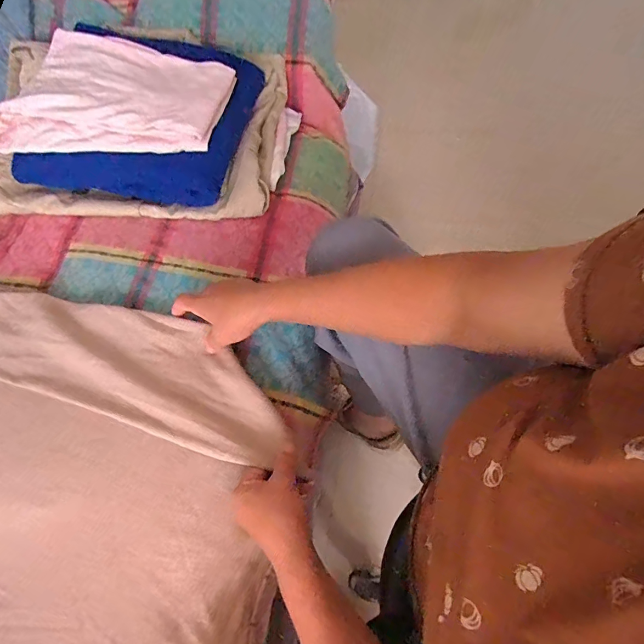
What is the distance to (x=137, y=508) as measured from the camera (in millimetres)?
425

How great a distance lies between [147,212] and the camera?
61.6 centimetres

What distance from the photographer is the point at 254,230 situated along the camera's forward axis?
0.605 m

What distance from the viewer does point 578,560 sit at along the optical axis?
0.207m

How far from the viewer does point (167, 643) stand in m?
0.375

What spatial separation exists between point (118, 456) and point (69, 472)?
2.25 inches

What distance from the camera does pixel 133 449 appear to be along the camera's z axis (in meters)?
0.448

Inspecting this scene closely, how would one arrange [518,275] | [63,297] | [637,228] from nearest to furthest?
[637,228] < [518,275] < [63,297]

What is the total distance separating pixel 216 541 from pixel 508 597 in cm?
30.6

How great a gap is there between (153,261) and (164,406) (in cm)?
23.0

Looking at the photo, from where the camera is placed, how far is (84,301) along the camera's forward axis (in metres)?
0.540

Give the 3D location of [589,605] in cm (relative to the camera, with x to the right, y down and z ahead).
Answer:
(13.2, 14.0, 19.6)

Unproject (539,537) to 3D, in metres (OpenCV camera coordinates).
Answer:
(0.124, 0.124, 0.228)

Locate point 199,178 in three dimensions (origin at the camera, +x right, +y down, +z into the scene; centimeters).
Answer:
(-18.3, -21.3, 60.1)

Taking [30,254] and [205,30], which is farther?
[205,30]

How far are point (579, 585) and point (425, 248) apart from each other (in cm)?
105.8

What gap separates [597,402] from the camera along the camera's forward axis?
22.2 cm

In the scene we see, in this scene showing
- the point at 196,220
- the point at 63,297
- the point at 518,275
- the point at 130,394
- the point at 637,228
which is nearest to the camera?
the point at 637,228

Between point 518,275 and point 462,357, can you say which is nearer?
point 518,275

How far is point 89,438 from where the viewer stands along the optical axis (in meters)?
0.452

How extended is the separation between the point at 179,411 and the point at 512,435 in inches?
14.08

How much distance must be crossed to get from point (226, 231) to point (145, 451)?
33.3 cm

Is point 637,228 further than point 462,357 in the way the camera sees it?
No
